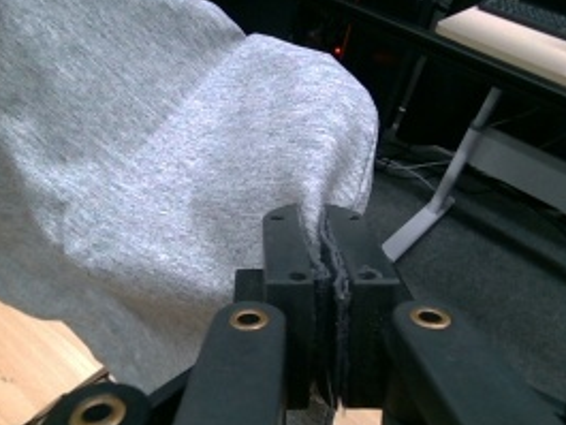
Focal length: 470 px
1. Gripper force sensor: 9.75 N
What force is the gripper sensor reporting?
9.75 N
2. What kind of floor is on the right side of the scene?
Dark grey carpet
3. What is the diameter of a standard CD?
12 centimetres
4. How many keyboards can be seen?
There is one keyboard, partly visible in the top right corner.
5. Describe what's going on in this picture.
A black robot gripper is holding the edge of a piece of heathered grey fabric, which hangs across the left side of the view. Behind it are a dark carpeted floor, some cables and the grey metal leg of a desk. Part of a light wooden surface shows at the lower left.
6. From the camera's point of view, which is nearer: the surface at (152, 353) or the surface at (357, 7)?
the surface at (152, 353)
